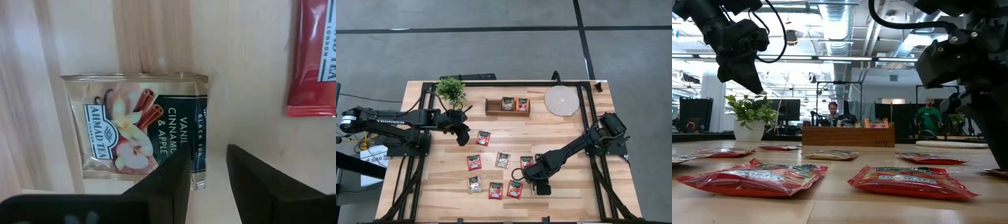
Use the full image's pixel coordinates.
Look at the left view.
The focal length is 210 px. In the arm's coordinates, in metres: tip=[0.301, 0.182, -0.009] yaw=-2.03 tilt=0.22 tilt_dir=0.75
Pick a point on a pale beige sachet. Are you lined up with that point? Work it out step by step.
Pale beige sachet: at (138, 129)
Spot straight below the gripper: (210, 150)
Error right in the picture ≈ -0.039 m
Error up in the picture ≈ 0.011 m
Picture right, in the arm's axes = (cos(yaw), sin(yaw)) = (cos(-2.03), sin(-2.03)) = (-0.443, -0.896)
Picture up, in the arm's axes = (-sin(yaw), cos(yaw)) = (0.896, -0.443)
Move = error right · picture right + error up · picture up = -0.039 · (-0.443, -0.896) + 0.011 · (0.896, -0.443) = (0.027, 0.030) m
Target = tip + move = (0.301, 0.182) + (0.027, 0.030) = (0.328, 0.212) m
Length of the move = √(0.027² + 0.030²) = 0.040 m
Lined up (within 0.02 m)? 0.040 ≥ 0.02, so no
